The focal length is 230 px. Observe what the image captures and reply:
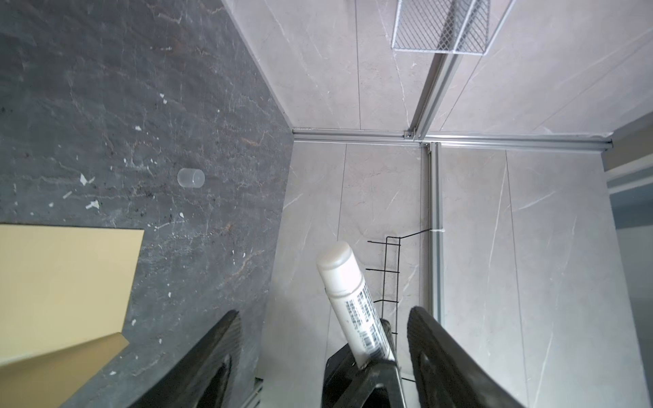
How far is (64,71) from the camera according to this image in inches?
7.78

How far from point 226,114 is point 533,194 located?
0.84 meters

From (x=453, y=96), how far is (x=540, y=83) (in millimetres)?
173

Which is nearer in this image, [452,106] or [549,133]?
[452,106]

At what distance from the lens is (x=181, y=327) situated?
34.5 cm

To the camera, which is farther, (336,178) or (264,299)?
(336,178)

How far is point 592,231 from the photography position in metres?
0.62

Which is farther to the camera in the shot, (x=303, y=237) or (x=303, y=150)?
(x=303, y=150)

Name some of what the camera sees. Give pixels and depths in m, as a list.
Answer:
- small cap (191, 177): 0.321 m

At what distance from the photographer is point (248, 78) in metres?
0.48

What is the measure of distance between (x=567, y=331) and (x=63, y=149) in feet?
3.23

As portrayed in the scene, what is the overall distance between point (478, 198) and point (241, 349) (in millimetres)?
754

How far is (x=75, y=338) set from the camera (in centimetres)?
21.9

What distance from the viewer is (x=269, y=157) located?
60.7cm

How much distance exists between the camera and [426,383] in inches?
3.05

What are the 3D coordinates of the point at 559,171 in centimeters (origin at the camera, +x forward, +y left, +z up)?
(67.4, -69.2, 6.0)

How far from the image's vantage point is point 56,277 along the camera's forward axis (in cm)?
20.2

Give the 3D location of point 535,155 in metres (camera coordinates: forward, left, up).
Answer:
(0.698, -0.643, 0.106)
